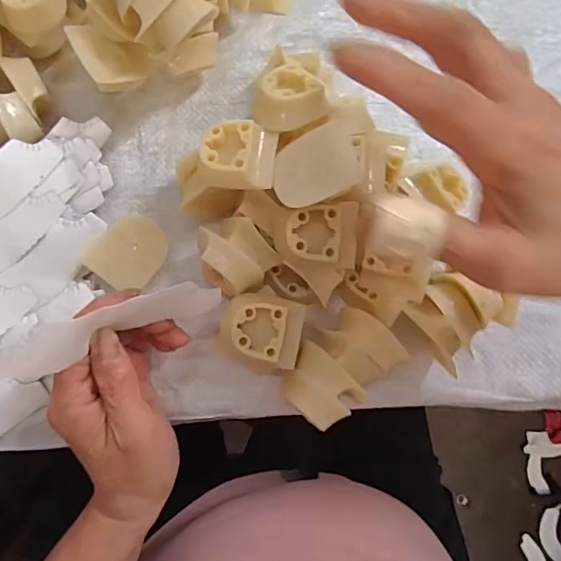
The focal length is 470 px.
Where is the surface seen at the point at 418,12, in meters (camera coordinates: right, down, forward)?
(0.052, -0.103, 0.176)

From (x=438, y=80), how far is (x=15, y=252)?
0.801ft

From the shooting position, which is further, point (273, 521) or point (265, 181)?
point (273, 521)

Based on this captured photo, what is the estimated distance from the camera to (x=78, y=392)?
228mm

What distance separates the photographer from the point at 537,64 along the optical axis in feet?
1.151

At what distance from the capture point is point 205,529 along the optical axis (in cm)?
33.1

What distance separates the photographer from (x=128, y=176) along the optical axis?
0.979ft

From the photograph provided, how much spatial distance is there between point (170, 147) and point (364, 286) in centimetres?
15.7

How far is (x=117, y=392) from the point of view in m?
0.228

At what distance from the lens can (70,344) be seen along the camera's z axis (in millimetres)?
209

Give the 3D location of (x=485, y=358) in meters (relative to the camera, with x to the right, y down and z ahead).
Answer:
(0.133, 0.048, 0.336)

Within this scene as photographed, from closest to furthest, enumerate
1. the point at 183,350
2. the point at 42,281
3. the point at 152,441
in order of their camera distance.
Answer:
the point at 152,441 → the point at 42,281 → the point at 183,350

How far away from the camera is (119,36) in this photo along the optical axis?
0.241 m

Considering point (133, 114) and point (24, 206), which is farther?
point (133, 114)

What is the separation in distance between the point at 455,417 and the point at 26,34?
1087 mm

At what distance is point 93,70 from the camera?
0.239 metres

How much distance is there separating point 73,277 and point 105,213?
0.047 metres

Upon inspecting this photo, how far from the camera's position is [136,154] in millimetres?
299

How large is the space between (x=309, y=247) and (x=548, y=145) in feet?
0.402

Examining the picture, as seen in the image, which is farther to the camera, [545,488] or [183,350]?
[545,488]

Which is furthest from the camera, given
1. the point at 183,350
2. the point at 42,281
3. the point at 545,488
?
the point at 545,488

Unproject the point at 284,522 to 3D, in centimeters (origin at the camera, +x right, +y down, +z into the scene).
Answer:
(-0.1, 15.2, 32.2)

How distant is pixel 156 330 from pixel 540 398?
0.853 feet
